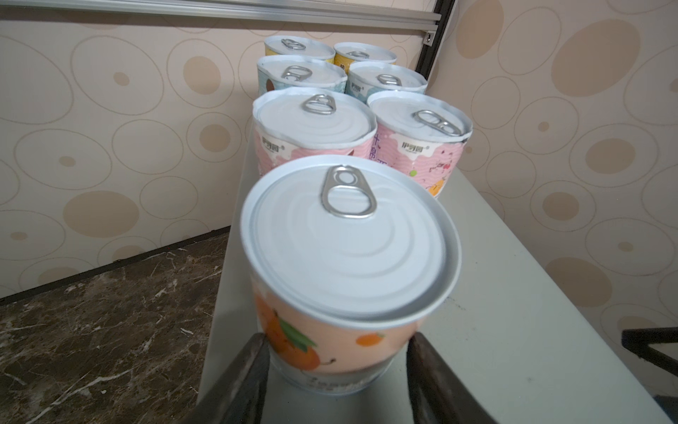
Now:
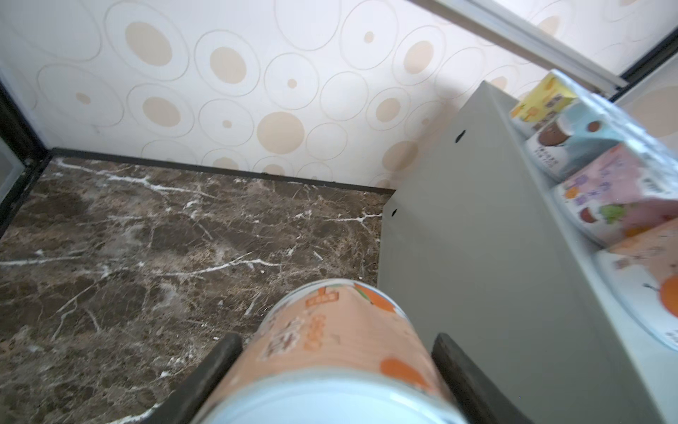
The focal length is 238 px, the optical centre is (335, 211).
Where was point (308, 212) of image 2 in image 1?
[173, 283]
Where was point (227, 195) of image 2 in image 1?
[53, 314]
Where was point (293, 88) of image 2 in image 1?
[73, 165]
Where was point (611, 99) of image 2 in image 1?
[437, 34]
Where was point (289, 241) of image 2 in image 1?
[145, 331]
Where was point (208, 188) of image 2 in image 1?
[24, 318]
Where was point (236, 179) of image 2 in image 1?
[69, 288]
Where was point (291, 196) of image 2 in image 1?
[149, 274]
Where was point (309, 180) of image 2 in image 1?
[176, 244]
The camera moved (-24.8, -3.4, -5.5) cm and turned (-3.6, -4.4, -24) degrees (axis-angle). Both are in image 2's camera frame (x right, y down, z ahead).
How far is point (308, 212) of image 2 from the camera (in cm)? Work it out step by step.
Same point in image 1: (173, 283)
Lens distortion: small
With the camera's turn undone = (173, 283) rotated by (3.6, 4.4, 24) degrees = (188, 200)
Disparity in x = 188 - 308 = -120 px
Pixels from centre = 188 - 335 = -147 px
Depth = (focal length × move right - pixels from centre × move ahead) / disparity = (238 × (-24.8) - (-147) × (-5.5)) / (-120) = (-5902.4 - 808.5) / (-120) = -6710.9 / (-120) = 55.9 cm
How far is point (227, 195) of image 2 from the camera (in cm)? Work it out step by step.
Same point in image 1: (53, 314)
Lens distortion: small
With the camera's turn undone = (53, 314) rotated by (3.6, 4.4, 24) degrees = (83, 182)
Disparity in x = 83 - 227 = -144 px
Pixels from centre = 83 - 335 = -252 px
Depth = (focal length × move right - pixels from centre × move ahead) / disparity = (238 × (-24.8) - (-252) × (-5.5)) / (-144) = (-5902.4 - 1386) / (-144) = -7288.4 / (-144) = 50.6 cm
